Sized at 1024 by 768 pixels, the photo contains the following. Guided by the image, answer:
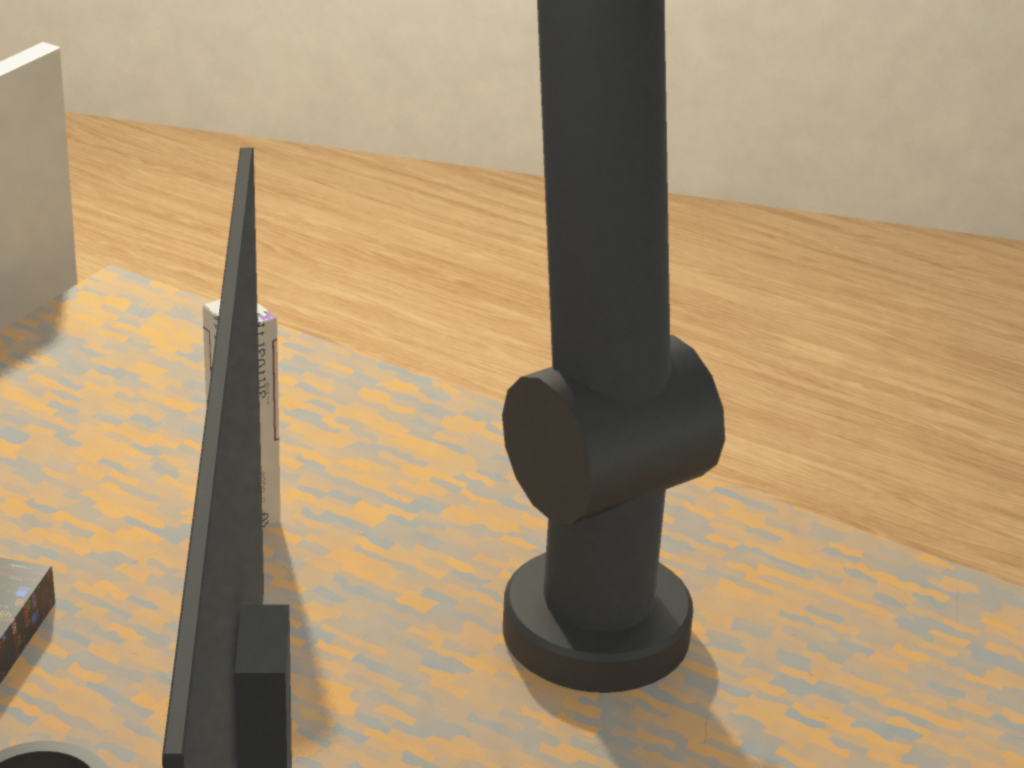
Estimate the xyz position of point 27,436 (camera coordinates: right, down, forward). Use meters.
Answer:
(-0.395, 0.043, 1.711)

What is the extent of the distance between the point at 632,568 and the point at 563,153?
306mm

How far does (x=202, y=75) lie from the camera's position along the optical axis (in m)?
3.833

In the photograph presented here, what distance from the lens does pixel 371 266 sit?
3.472m

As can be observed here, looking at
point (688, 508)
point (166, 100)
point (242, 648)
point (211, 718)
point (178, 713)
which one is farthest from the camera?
point (166, 100)

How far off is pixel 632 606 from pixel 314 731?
0.777 feet

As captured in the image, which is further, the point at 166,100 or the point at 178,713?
the point at 166,100

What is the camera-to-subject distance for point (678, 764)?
4.621 feet

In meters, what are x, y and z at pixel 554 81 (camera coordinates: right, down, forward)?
(0.026, -0.188, 1.302)

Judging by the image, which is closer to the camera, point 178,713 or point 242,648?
point 178,713

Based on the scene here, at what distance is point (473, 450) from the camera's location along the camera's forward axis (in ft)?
5.649

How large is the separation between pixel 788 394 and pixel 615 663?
1.779 metres

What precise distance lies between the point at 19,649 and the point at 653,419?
476mm

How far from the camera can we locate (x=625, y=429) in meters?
1.372

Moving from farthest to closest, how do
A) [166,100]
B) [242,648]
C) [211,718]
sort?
[166,100]
[242,648]
[211,718]

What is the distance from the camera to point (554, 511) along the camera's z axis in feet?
4.631

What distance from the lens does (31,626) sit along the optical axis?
1487mm

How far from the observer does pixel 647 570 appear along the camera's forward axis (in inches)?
57.50

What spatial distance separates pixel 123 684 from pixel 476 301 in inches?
77.78

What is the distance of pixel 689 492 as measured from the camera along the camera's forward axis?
1684mm

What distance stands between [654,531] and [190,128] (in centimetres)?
261.0

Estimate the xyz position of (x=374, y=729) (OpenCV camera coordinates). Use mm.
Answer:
(-93, 235, 1425)
